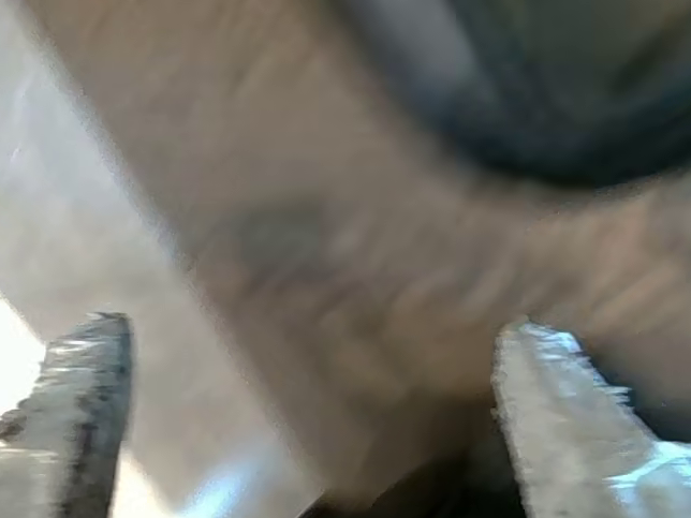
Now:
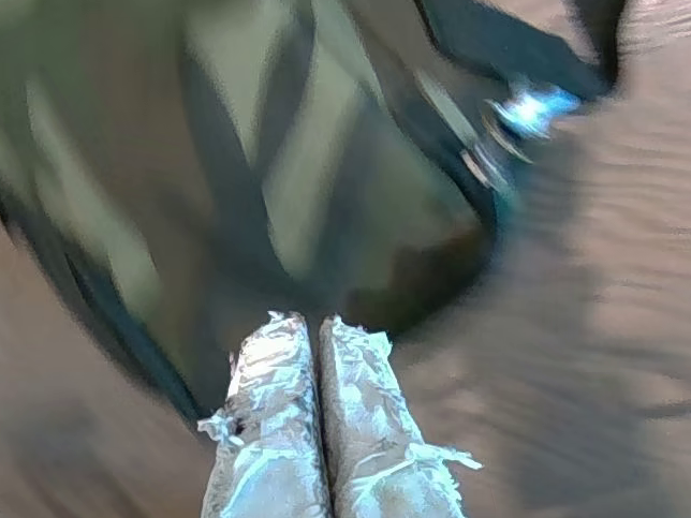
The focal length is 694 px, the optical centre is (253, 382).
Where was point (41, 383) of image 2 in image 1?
[263, 155]
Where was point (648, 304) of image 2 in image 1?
out of view
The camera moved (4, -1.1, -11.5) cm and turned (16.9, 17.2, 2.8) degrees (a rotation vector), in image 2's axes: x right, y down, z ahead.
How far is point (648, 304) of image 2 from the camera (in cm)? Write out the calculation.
Same point in image 1: out of view, so can't triangulate
Depth ≈ 38.7 cm
